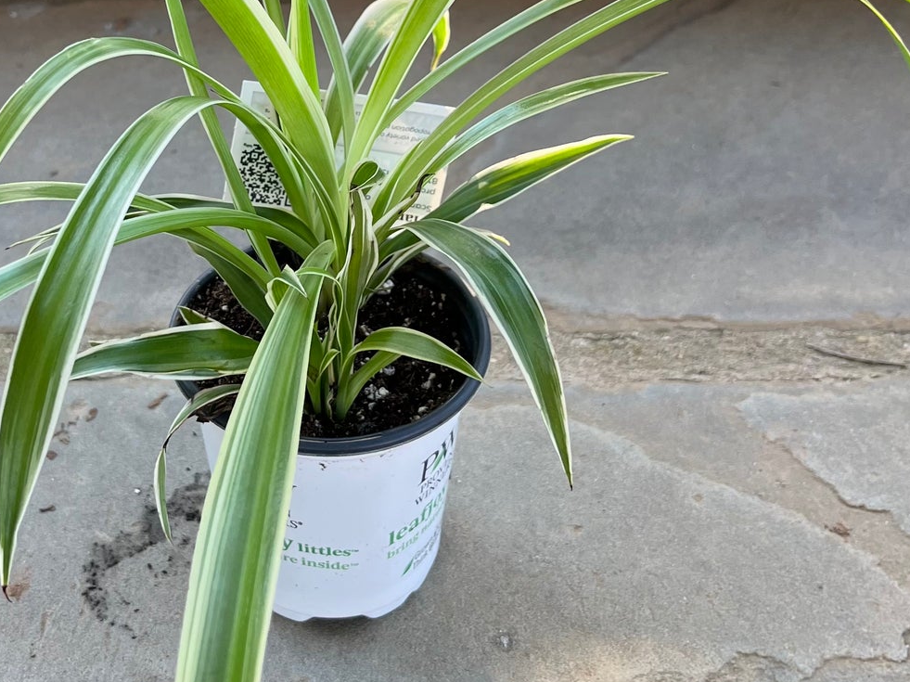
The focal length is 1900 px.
the long slender leaf at (68, 312) distance from viewpoint	51 cm.
the pot lip at (407, 428) distance to camera	61 cm.
distance from camera to the white plastic pot at (372, 495)	63 cm.
the surface at (240, 619) camera range	48 cm.
d(the plastic plant tag at (380, 152), the white plastic pot at (372, 495))	13 cm.
depth reading for the plastic plant tag at (380, 152)	68 cm.
the surface at (66, 535) camera distance	73 cm.
range the long slender leaf at (68, 312) to the pot lip at (407, 428)	15 cm.
